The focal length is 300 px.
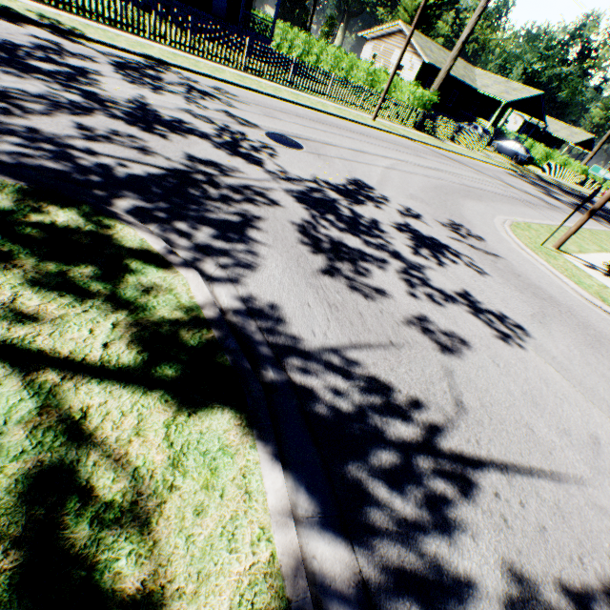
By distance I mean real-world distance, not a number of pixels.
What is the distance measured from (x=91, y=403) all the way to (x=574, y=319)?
8115 millimetres

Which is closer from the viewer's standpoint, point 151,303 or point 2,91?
point 151,303

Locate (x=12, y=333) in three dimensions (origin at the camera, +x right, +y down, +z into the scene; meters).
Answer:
(-2.07, 0.20, 2.16)

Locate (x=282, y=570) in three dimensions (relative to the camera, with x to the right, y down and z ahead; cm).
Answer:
(-13, 150, 173)

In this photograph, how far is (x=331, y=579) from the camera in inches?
72.4

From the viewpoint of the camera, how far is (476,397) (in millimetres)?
3475

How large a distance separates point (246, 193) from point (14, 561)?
16.1 feet

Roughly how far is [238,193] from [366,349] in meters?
3.41

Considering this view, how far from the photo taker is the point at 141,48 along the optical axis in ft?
34.0

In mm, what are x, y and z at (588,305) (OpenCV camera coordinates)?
(6715, 11, 7223)

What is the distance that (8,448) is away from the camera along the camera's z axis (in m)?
1.70

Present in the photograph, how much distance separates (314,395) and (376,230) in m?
4.19

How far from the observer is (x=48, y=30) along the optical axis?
8516mm

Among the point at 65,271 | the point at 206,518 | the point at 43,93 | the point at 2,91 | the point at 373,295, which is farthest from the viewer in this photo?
the point at 43,93

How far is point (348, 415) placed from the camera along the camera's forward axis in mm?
2729

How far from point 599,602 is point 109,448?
3.69 m

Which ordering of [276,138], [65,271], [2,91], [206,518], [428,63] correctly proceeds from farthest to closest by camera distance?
[428,63], [276,138], [2,91], [65,271], [206,518]

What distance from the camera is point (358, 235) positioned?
555cm

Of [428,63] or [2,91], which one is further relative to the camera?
[428,63]

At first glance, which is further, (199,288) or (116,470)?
(199,288)

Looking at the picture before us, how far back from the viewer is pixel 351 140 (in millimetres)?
11648

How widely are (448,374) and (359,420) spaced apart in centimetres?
152

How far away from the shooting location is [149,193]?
166 inches
